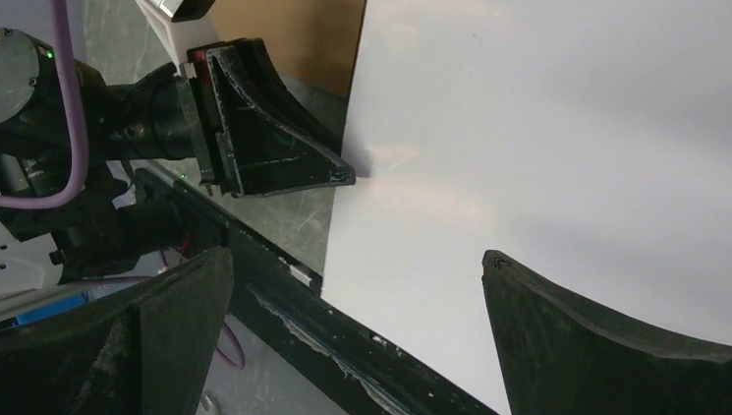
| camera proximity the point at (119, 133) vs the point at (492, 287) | point at (492, 287) |
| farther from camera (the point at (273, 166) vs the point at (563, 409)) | point at (273, 166) |
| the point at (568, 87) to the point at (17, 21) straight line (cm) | 69.1 |
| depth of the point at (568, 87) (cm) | 23.8 |
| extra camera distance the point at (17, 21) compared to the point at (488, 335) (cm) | 26.0 |
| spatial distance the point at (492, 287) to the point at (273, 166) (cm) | 19.9 |
